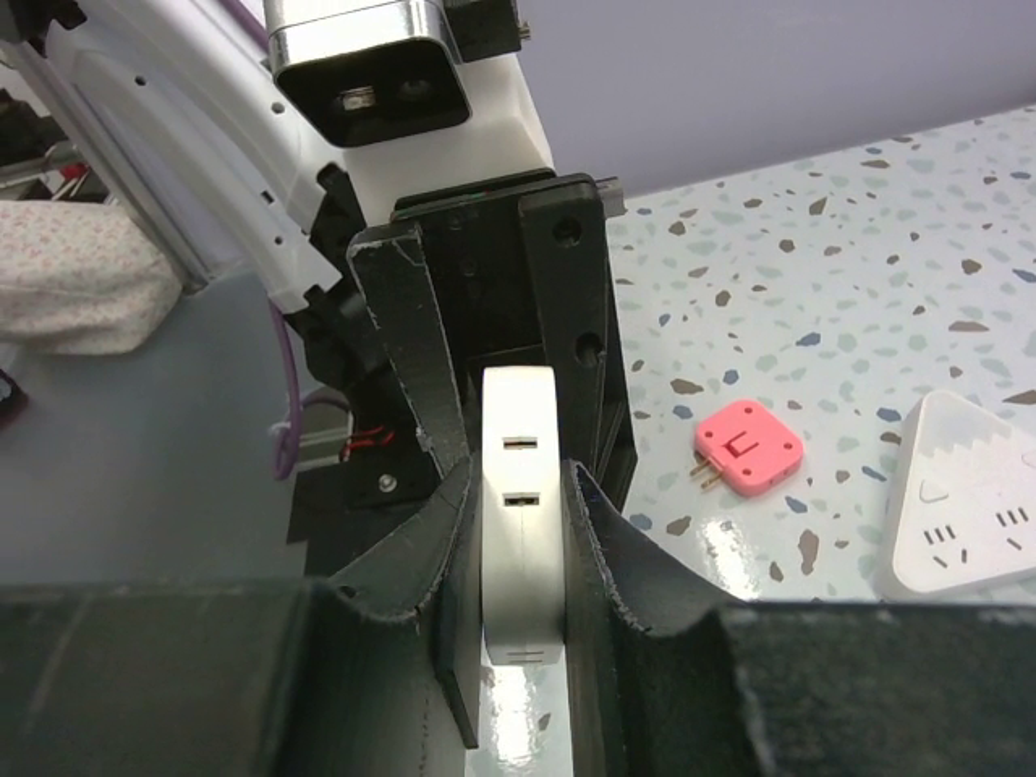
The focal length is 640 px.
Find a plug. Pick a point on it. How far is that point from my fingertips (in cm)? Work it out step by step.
Where the fingertips would meet: at (524, 475), depth ≈ 14.9 cm
Plug: at (747, 445), depth ≈ 44.1 cm
Ahead = object depth - fingertip depth = 44.1 - 14.9 = 29.2 cm
Right of the fingertips ≈ 15.1 cm
Down from the fingertips ≈ 1.5 cm
Distance = √(ahead² + right² + down²) = √(29.2² + 15.1² + 1.5²) = 32.9 cm
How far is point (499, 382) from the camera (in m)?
0.139
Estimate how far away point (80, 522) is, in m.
0.535
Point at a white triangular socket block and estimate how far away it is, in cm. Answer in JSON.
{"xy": [962, 505], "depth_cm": 36.2}
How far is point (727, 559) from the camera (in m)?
0.408
